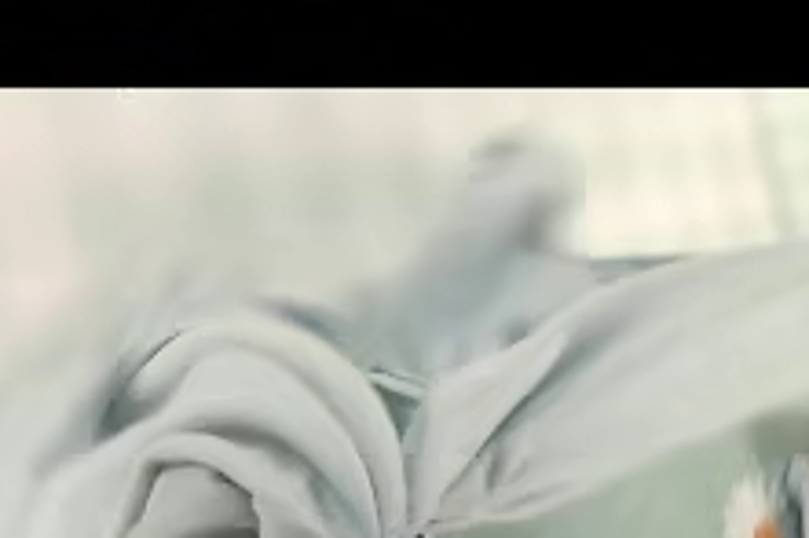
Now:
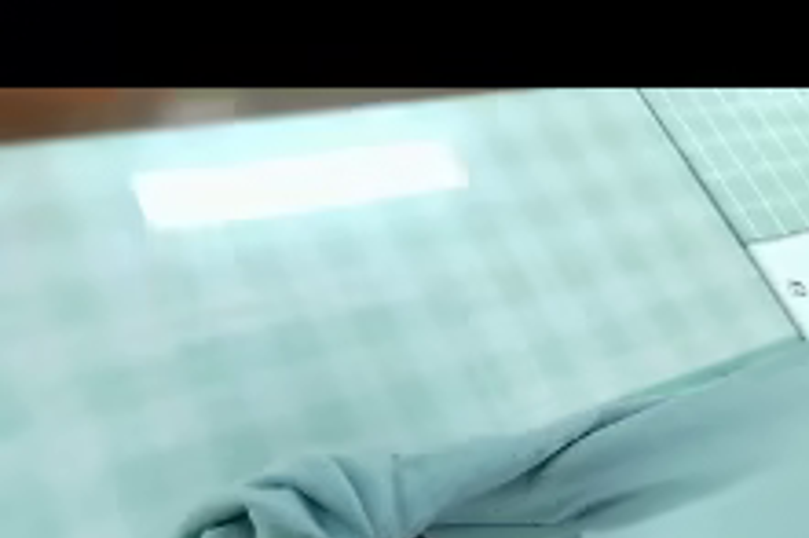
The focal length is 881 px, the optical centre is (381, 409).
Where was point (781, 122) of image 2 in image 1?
out of view
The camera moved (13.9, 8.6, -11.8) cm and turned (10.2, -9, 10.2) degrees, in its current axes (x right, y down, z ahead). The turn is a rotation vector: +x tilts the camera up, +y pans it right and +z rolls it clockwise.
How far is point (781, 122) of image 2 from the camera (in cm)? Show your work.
Match in image 1: out of view, so can't triangulate
Depth ≈ 109.8 cm
